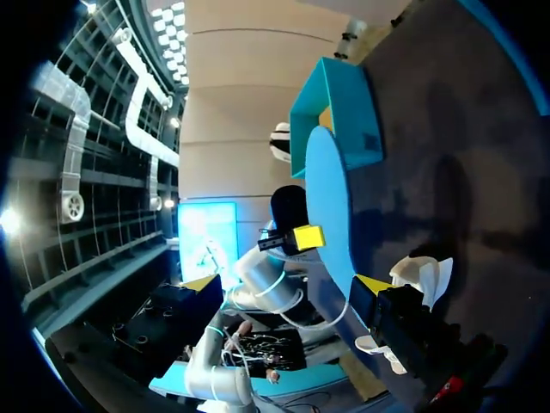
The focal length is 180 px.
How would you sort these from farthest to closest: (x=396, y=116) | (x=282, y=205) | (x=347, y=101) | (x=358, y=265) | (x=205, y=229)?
1. (x=205, y=229)
2. (x=358, y=265)
3. (x=347, y=101)
4. (x=396, y=116)
5. (x=282, y=205)

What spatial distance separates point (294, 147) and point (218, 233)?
54.26 inches

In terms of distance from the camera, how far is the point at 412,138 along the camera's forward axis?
0.958 feet

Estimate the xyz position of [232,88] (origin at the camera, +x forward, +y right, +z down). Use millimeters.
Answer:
(1791, -678, -1528)

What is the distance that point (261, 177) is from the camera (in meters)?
2.033

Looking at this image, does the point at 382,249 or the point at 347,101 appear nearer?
the point at 347,101

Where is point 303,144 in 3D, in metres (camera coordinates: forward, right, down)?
(0.716, 0.069, -0.277)

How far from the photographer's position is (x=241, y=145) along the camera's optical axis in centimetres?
192.8

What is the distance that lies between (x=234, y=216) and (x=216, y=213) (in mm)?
185

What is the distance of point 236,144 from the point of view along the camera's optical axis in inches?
75.23

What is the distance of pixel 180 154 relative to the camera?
5.743 ft

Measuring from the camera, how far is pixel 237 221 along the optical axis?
6.206 ft

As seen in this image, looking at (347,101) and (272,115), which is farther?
(272,115)

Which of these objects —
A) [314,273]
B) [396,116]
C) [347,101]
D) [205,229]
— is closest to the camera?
[396,116]

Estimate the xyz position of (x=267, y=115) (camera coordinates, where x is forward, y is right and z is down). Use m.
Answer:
(1.946, -0.234, -1.147)

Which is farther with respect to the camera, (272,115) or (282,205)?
(272,115)

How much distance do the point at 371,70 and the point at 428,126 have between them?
0.861 ft

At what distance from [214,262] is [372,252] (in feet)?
5.477

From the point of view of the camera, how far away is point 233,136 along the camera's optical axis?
74.29 inches

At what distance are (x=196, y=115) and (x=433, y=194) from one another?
2.283m

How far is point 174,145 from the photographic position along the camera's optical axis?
519.6 centimetres

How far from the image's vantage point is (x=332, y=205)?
162mm

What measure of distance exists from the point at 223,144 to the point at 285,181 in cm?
84.7
